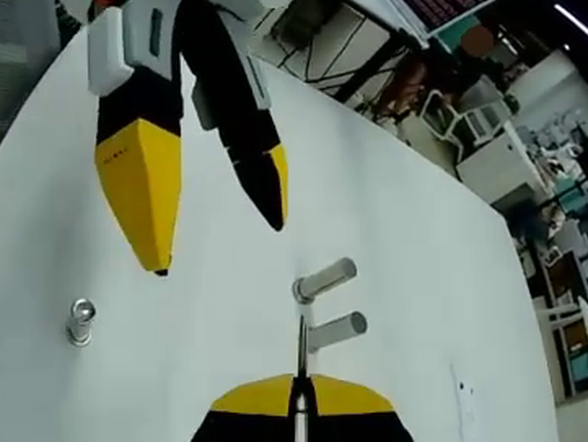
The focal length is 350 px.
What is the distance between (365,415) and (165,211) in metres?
0.082

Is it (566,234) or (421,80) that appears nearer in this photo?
(421,80)

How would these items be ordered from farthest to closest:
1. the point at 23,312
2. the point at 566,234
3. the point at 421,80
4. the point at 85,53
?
the point at 566,234 > the point at 421,80 > the point at 85,53 > the point at 23,312

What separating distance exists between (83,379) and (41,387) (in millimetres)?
31

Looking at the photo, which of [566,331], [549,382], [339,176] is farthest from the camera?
[566,331]

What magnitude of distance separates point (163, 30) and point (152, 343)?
0.656ft

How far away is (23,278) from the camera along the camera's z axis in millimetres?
180

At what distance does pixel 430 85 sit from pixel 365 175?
1.944 m

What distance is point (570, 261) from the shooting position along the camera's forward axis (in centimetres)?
371.3

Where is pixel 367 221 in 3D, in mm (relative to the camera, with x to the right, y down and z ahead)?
(98, 0, 456)

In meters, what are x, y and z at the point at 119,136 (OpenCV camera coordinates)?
(-0.053, -0.026, 0.093)

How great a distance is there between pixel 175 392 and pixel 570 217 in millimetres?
4359

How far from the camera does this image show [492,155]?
9.589 feet

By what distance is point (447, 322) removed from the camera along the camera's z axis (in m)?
0.466

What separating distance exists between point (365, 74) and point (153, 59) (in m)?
0.758

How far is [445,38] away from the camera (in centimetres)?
149.4

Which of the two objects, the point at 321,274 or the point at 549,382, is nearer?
the point at 321,274

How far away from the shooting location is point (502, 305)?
0.642m

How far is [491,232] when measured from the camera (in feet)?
2.628

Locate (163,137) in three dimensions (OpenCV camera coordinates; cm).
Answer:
(-4.1, -2.6, 10.1)

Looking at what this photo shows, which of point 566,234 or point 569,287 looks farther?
point 569,287

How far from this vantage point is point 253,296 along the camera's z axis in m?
0.293

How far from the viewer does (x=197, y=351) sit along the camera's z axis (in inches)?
9.36
